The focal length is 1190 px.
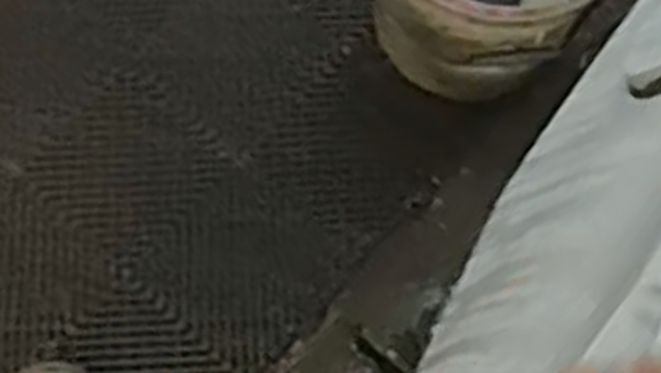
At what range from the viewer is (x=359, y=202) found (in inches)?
58.95

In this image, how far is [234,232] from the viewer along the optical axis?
149.5 centimetres

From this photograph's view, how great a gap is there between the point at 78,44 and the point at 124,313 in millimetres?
364

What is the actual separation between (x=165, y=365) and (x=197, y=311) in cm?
7.4

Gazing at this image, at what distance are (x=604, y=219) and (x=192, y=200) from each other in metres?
0.960

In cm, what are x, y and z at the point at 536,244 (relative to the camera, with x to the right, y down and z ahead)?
(11.8, 3.3, 68.2)

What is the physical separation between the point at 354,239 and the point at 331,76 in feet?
0.733

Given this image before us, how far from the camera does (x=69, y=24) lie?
1.574 meters

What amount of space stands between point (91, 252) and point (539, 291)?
37.46 inches

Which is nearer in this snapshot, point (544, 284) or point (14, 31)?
point (544, 284)

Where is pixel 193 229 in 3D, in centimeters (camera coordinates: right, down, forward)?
(-17.1, 5.3, 149.9)

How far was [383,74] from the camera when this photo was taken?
154.5cm

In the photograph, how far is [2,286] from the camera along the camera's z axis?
1461mm

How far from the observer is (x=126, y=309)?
4.795ft

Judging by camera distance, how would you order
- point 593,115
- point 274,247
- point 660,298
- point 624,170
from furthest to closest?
point 274,247, point 593,115, point 624,170, point 660,298

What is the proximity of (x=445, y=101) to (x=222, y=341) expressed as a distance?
0.409m

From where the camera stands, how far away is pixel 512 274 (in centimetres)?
68.2

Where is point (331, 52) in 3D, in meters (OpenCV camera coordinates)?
(0.001, -0.177, 1.572)

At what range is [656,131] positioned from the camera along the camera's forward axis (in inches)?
24.19

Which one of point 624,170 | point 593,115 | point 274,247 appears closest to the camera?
point 624,170

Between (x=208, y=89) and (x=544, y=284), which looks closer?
(x=544, y=284)

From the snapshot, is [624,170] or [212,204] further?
[212,204]

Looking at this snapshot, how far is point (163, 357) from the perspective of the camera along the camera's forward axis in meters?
1.444
